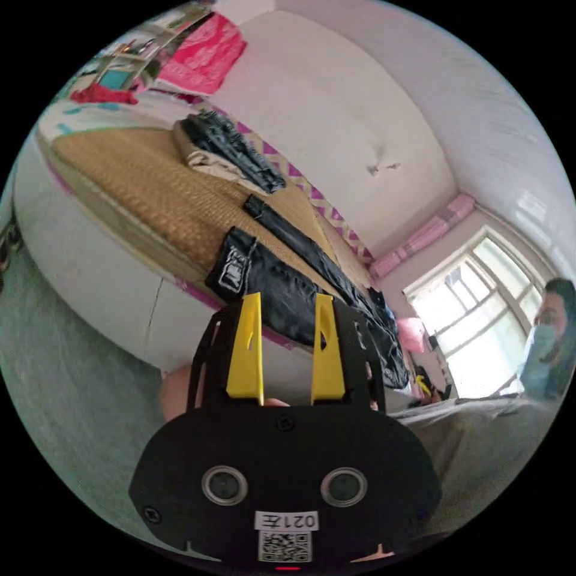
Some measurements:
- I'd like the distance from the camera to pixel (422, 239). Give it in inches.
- About 80.9 in from the camera.
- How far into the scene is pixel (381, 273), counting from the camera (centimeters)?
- Roughly 250.2 cm.
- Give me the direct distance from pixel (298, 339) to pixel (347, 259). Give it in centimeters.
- Somewhere around 127.8 cm.
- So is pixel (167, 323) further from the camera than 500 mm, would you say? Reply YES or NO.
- NO
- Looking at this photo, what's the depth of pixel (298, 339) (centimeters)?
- Looks like 28.9 cm.
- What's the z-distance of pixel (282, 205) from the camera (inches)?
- Around 30.2 in.
